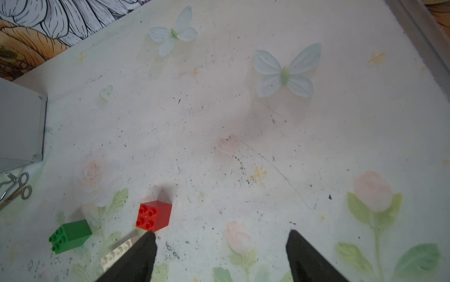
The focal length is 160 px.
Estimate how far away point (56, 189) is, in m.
0.334
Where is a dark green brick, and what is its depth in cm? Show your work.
Position in the image: (72, 233)
Edges: (65, 223), (74, 247)
Size in the image = √((74 − 65)² + (247 − 223)²) = 26 px
True size ≈ 4.3 cm
Depth = focal length × true size ÷ size in the image = 160 × 4.3 ÷ 26 = 26.5 cm
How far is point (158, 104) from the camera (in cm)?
30.8
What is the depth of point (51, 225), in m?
0.321
